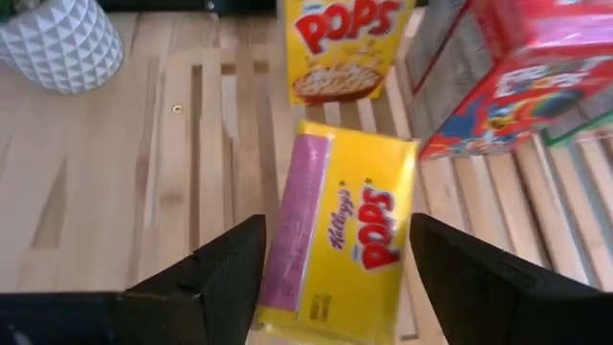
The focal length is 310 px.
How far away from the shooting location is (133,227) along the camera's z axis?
371mm

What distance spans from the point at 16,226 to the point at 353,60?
433 mm

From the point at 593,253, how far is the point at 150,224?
42.4 cm

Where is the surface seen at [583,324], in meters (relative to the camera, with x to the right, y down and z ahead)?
(0.040, 0.022, 0.046)

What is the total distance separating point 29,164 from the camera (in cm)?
38.9

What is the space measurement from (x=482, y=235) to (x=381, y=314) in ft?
0.537

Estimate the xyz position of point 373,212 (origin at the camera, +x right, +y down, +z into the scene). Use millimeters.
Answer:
(20, 13, 101)

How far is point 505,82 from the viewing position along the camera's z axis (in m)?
0.148

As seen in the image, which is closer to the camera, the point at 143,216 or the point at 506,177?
the point at 506,177

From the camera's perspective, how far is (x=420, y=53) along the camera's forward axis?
228mm

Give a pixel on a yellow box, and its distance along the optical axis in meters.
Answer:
[344, 230], 0.099 meters

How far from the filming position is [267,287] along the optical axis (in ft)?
0.308

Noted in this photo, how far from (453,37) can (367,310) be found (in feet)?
0.481

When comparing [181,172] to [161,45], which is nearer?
[181,172]

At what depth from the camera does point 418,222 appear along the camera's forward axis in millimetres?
100

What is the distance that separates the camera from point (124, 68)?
0.440 metres

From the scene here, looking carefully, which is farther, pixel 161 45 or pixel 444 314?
pixel 161 45

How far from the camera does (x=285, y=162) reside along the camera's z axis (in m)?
0.230
